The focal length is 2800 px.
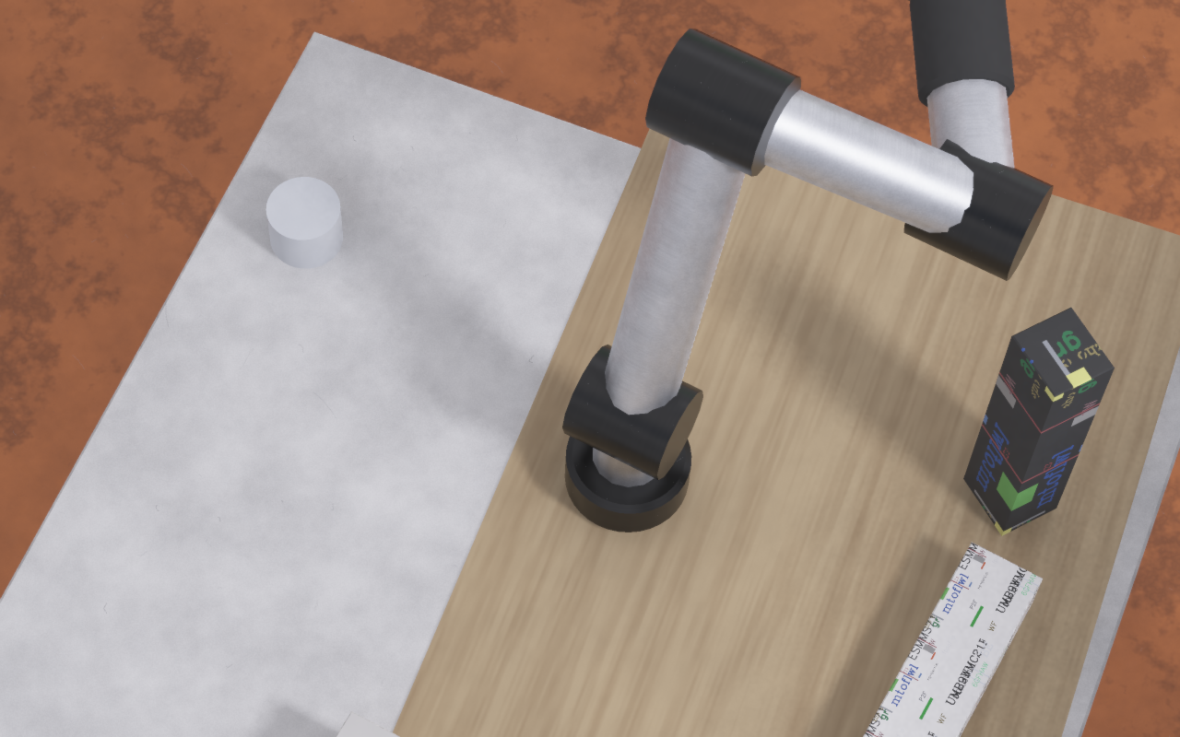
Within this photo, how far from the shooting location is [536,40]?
297.8cm

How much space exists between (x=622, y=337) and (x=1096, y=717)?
116.8cm

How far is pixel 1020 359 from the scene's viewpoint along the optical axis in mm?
1597

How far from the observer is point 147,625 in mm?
1696

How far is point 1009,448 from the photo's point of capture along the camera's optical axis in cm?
166.8

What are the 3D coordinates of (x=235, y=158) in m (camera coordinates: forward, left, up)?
(2.897, 0.366, 0.217)

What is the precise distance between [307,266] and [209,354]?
0.286ft

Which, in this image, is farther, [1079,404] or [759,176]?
[759,176]

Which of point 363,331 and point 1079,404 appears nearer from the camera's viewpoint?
point 1079,404

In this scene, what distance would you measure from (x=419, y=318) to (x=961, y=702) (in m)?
0.428

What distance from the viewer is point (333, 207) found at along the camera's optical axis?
5.897ft

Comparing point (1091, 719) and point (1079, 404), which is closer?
point (1079, 404)

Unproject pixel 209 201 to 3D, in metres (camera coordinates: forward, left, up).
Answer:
(2.872, 0.389, 0.171)

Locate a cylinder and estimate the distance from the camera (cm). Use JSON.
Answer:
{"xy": [304, 222], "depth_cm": 179.2}

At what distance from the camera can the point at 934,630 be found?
1.669 meters

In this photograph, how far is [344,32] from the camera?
117.16 inches

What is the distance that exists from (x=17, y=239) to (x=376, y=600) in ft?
4.106

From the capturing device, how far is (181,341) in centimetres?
178.9
